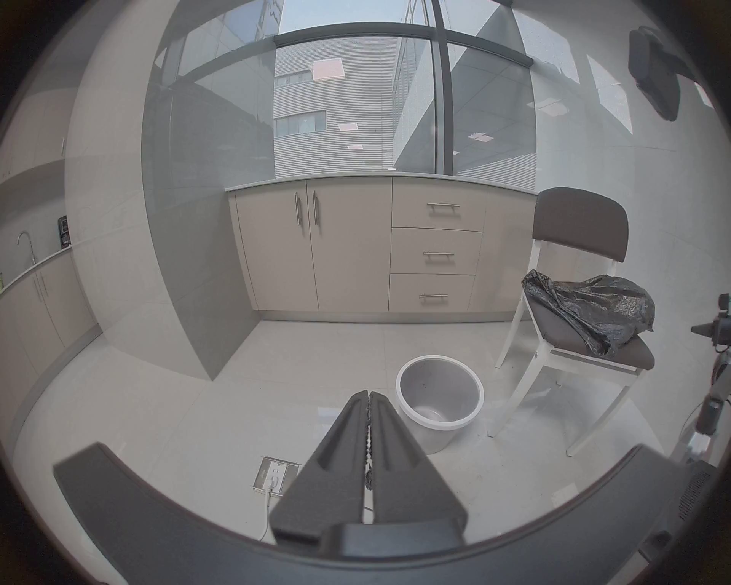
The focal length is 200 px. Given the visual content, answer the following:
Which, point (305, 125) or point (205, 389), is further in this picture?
point (305, 125)

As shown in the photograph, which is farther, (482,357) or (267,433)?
(482,357)

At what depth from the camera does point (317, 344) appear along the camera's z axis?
984mm

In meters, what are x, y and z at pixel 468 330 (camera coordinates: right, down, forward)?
(0.610, 0.223, 1.065)

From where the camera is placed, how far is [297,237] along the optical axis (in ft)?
2.891

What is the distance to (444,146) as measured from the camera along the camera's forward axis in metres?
1.012

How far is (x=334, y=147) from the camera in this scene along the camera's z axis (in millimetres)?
1144

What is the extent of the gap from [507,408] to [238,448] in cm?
85.2

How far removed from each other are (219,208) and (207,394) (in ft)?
2.707

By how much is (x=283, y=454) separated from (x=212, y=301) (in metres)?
0.684

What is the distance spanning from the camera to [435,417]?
0.594 meters

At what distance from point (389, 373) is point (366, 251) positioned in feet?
1.834

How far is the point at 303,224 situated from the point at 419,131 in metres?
1.021

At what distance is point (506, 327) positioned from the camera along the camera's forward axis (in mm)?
1074

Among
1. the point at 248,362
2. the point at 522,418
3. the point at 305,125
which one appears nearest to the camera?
the point at 522,418

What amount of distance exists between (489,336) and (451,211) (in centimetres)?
72.9

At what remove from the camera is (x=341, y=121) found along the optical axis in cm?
105.8

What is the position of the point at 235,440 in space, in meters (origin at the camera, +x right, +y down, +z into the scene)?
(-0.439, 0.500, 0.491)

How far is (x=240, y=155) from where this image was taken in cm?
79.9

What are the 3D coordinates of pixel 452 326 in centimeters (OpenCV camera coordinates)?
(52.3, 20.3, 110.5)

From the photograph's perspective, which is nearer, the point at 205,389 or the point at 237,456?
the point at 237,456

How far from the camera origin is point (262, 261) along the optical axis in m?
0.936

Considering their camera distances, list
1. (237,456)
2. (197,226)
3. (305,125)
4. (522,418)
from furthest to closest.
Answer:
(305,125), (197,226), (522,418), (237,456)
